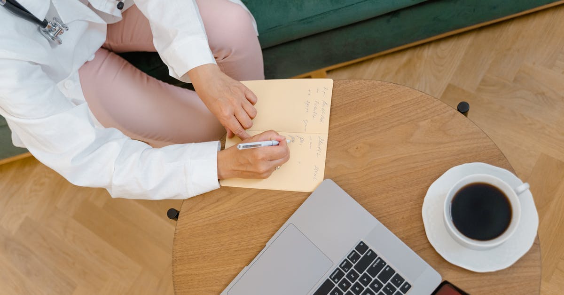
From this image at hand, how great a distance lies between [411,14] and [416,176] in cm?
66

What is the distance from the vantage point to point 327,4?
110 centimetres

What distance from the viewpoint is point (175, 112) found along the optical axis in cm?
98

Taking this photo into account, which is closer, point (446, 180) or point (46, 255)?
point (446, 180)

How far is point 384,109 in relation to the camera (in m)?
0.77

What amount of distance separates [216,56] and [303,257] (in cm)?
53

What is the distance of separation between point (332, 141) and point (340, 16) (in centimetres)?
51

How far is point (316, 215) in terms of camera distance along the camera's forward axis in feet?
2.36

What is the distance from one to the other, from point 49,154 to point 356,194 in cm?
59

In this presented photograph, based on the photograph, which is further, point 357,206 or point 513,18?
point 513,18

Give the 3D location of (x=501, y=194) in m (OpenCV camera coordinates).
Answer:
(0.33, 0.07, 0.60)

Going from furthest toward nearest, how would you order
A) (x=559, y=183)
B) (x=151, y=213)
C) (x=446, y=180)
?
1. (x=151, y=213)
2. (x=559, y=183)
3. (x=446, y=180)

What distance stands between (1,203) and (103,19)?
100cm

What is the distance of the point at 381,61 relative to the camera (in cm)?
142

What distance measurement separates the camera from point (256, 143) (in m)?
0.73

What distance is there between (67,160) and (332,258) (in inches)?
20.7

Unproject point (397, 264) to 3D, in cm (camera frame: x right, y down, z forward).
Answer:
(19, 19, 66)

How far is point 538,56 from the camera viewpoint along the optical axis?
1313mm

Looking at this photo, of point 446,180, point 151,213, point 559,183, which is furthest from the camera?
point 151,213

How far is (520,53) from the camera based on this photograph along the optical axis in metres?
1.33

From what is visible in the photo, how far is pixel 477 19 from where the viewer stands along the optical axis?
125 cm

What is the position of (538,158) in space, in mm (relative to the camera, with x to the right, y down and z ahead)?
(781, 34, 1224)

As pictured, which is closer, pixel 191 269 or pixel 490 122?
pixel 191 269
